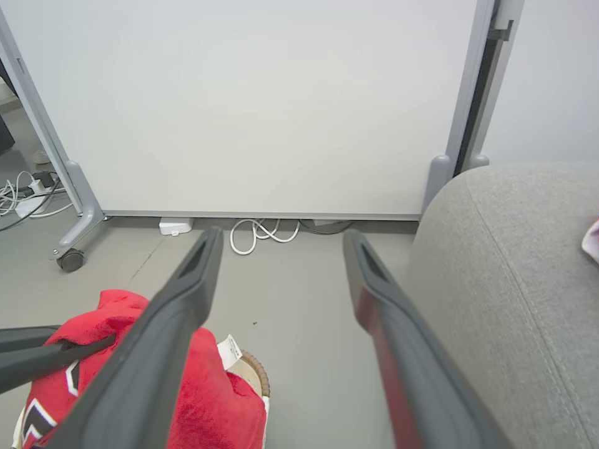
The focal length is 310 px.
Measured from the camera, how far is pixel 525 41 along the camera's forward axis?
0.54 meters

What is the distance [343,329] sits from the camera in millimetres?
620

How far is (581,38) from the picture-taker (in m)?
0.53

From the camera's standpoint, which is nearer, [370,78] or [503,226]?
[503,226]

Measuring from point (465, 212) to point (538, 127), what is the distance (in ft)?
1.42

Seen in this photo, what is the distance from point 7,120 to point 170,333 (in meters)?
3.07

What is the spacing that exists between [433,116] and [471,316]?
48.4 centimetres

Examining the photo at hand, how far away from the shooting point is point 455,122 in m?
0.65

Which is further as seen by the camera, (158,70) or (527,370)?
(158,70)

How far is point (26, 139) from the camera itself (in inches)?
69.64

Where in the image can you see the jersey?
[201,386]

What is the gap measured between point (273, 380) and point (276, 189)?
442mm

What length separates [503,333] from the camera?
0.25m

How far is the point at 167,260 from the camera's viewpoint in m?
0.81

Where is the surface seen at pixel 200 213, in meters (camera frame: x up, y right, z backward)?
(0.031, -0.284, -0.857)

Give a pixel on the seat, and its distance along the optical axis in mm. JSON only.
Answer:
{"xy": [513, 281], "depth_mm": 268}

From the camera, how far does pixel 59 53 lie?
627 mm

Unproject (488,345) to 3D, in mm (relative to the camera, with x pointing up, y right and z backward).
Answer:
(-100, 156, -255)
